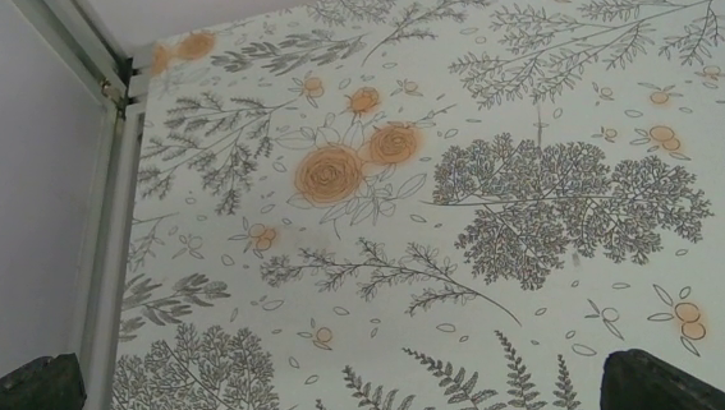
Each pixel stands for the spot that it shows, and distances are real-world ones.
The direct distance between point (556, 173) and point (51, 239) works out to 309 mm.
Going straight from point (477, 276) to point (521, 250) covers 25 mm.
The depth gap between point (218, 376) and the farther point (480, 144) is 41 mm.
From the lens, point (576, 54) is about 331 mm away.
